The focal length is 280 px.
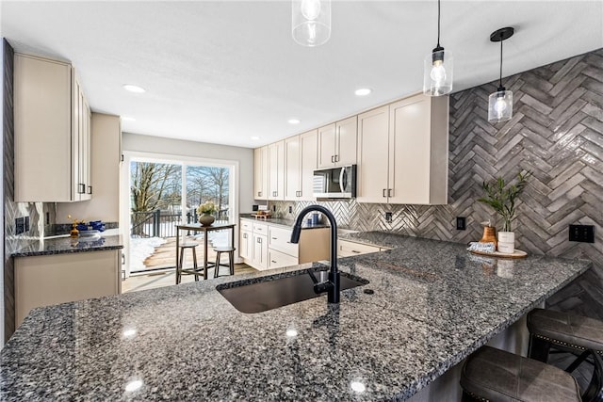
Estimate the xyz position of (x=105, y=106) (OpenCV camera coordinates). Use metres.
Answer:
(-2.13, -1.02, 3.02)

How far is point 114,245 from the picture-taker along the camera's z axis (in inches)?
92.7

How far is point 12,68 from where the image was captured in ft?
6.18

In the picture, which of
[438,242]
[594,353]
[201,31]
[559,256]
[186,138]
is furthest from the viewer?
[186,138]

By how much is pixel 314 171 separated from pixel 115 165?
2.44 meters

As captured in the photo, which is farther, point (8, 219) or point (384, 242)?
point (384, 242)

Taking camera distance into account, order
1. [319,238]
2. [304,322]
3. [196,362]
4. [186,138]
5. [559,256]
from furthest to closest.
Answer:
[186,138], [319,238], [559,256], [304,322], [196,362]

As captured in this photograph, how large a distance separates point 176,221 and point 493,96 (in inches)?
187

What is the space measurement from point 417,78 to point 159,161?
4114mm

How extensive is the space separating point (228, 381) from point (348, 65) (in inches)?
82.7

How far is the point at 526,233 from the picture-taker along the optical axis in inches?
85.8

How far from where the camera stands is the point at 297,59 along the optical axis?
79.4 inches

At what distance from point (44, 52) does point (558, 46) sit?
343cm

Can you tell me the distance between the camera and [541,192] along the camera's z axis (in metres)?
2.10

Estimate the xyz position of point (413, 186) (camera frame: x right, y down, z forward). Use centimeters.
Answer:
(106, -13, 265)

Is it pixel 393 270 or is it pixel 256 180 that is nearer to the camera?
pixel 393 270

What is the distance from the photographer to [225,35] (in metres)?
1.72

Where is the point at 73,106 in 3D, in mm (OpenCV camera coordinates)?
(-1733, -715, 2111)

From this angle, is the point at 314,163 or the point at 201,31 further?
the point at 314,163

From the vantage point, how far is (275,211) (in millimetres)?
5410

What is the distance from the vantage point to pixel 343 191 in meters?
3.26

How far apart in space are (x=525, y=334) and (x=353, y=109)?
2.44 meters

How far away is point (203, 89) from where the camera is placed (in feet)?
8.44
